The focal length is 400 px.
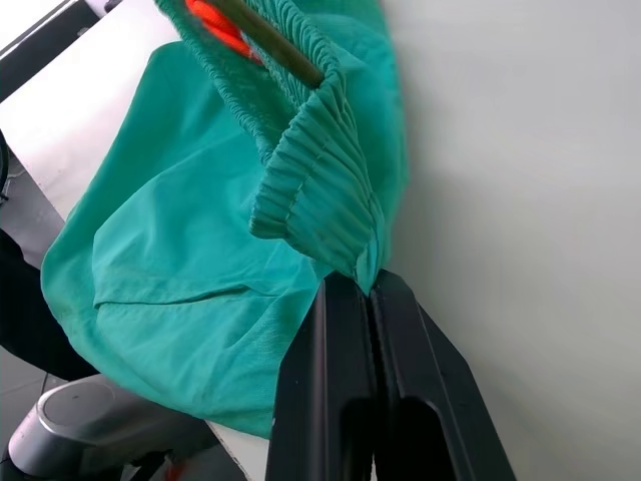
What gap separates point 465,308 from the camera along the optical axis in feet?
0.439

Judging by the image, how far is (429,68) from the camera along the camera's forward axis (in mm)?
212

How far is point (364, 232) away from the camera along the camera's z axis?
0.083m

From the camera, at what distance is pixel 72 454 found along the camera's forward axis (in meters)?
0.312

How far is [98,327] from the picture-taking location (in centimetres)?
16.8

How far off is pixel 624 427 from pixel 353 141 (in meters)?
0.106

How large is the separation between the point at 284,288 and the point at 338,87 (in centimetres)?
6.7

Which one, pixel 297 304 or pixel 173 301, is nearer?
pixel 297 304

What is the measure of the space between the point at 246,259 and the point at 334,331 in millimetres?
95

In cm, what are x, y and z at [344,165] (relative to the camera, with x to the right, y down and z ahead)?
(0.6, -1.6, 8.3)

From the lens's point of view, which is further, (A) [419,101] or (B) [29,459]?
(B) [29,459]

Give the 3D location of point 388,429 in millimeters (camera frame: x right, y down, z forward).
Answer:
(11, 29, 60)

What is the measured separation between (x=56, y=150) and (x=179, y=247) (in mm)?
267

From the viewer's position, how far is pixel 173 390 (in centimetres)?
12.4

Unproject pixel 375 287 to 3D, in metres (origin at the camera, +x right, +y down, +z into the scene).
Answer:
(0.011, 0.009, 0.077)

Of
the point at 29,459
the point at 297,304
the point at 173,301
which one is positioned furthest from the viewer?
the point at 29,459

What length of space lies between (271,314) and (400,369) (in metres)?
0.063

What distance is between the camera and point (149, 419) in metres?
0.362

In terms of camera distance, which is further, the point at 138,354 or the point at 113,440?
the point at 113,440

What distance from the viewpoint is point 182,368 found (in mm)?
127

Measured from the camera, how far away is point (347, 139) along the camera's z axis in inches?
3.33

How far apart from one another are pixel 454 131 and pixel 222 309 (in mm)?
127

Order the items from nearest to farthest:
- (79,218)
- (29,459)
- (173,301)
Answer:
(173,301)
(79,218)
(29,459)
